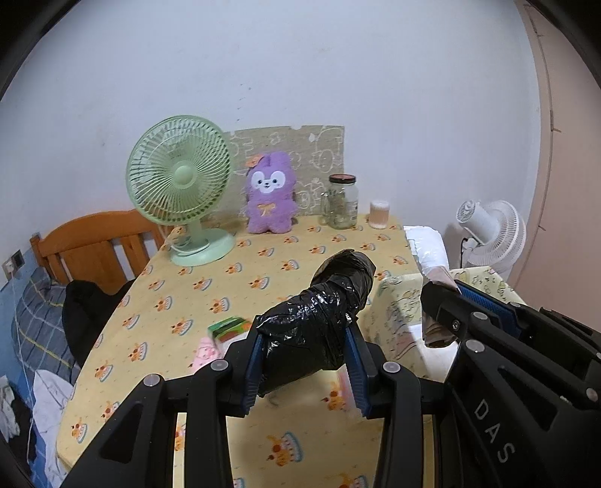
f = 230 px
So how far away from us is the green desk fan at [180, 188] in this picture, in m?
Approximately 0.354 m.
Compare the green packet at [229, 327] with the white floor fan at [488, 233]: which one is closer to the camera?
The green packet.
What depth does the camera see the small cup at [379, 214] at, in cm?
Approximately 59.5 cm.
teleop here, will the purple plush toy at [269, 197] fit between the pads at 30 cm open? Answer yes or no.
Yes.
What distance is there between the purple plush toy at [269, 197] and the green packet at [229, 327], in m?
Approximately 0.376 m.
